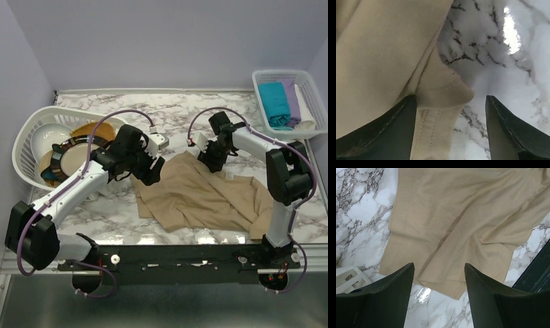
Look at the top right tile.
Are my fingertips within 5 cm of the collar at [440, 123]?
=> yes
